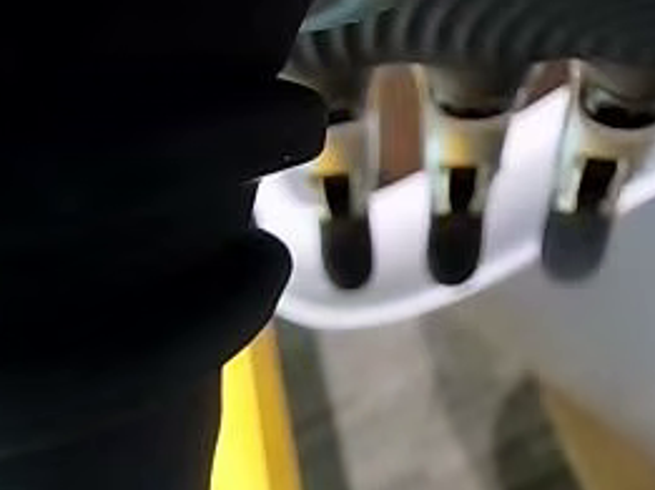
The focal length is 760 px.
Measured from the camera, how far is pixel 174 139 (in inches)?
2.20

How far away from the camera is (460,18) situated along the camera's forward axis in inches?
3.56

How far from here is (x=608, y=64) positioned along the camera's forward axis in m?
0.103

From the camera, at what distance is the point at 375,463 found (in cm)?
65.2

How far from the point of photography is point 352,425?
0.684 m

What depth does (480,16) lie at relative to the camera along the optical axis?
0.295 ft

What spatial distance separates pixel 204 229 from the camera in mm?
62

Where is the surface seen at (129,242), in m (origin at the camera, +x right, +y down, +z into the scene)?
(-0.014, 0.000, 0.057)

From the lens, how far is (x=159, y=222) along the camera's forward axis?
5.8 centimetres

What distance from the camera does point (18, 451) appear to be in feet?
0.177
